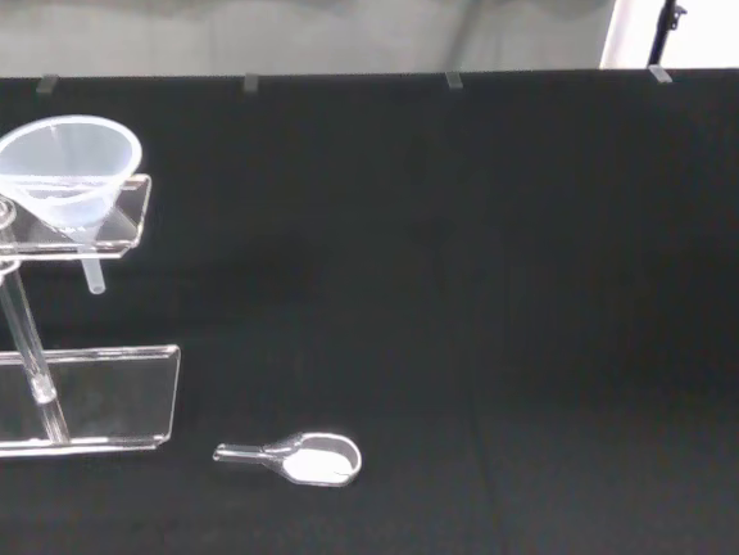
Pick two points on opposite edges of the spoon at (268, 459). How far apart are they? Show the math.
Physical size ≈ 10.9 cm
Edge pixels: (213, 459), (362, 459)
Size in the image = 362 − 213 = 149 px
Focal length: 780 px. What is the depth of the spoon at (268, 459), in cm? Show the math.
Distance from the camera = focal length × physical size / size in the image = 780 × 10.9 / 149 = 57.1 cm
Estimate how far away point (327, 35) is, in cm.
136.9
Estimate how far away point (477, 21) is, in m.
1.38
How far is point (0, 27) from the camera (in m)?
1.32
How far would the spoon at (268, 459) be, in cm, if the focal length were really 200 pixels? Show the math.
Distance from the camera = focal length × physical size / size in the image = 200 × 10.9 / 149 = 14.6 cm
